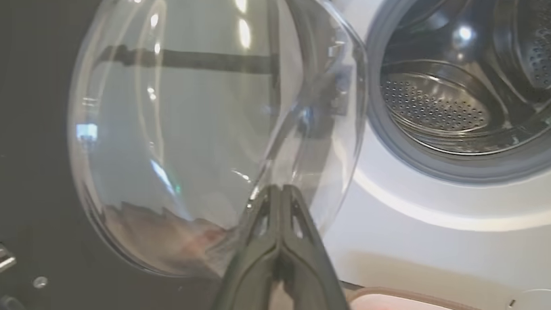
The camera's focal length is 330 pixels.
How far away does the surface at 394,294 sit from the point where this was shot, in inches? It's about 21.4in away.
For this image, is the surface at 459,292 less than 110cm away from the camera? yes
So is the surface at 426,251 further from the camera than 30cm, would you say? yes
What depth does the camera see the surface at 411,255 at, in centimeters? Estimated at 60.9cm.
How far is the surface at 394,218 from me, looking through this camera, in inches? Its depth is about 23.1in.
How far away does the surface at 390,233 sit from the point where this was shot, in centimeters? Roughly 60.4cm from the viewpoint.
